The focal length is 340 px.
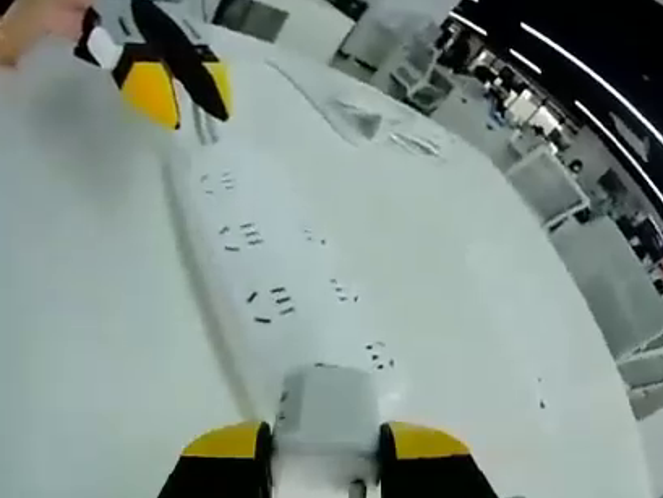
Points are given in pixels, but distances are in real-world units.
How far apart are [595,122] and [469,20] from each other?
93.78 inches

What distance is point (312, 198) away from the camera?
308mm

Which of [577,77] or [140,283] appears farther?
[577,77]

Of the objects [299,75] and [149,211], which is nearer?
[149,211]

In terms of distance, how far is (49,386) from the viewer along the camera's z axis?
0.352 ft

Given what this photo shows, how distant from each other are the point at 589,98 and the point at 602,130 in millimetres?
490

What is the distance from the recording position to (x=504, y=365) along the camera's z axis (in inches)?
12.42

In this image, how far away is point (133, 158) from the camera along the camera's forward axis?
223 millimetres

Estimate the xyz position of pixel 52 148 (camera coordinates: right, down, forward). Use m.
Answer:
(-0.204, -0.080, 0.184)

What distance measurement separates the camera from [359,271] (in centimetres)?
27.8

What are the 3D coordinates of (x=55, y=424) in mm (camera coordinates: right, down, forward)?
(-122, 74, 99)

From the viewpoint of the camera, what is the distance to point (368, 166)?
1.384 ft

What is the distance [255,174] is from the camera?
0.235 meters

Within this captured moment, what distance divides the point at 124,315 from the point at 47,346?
0.046 m

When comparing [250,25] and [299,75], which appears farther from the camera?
[250,25]

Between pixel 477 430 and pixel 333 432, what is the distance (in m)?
0.204

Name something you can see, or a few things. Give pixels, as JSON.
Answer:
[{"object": "bench", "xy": [23, 360]}]

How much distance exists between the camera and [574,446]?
304mm
